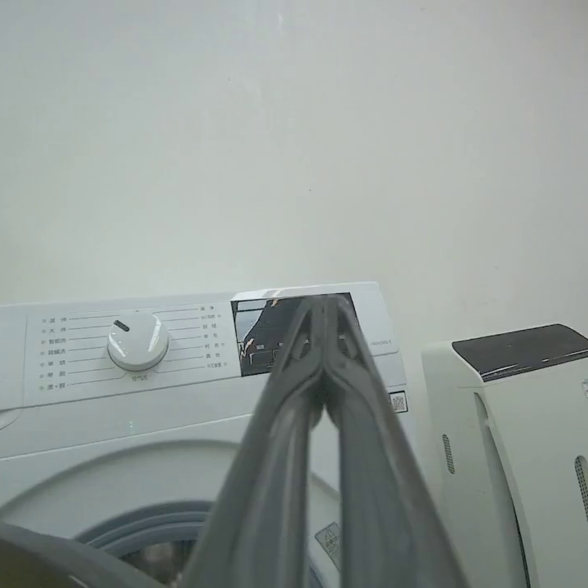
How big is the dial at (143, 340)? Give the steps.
Real size ≈ 5.9 cm
Edge pixels: (107, 349), (167, 335)
Size in pixels = √((167 − 107)² + (349 − 335)²) = 62 px
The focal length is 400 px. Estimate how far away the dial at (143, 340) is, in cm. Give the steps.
Depth = focal length × real size ÷ size in pixels = 400 × 5.9 ÷ 62 = 38.1 cm
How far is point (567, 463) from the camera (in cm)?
69.8
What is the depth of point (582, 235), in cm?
129.1
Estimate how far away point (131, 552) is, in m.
0.359
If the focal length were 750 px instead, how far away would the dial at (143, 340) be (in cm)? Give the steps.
Depth = focal length × real size ÷ size in pixels = 750 × 5.9 ÷ 62 = 71.4 cm
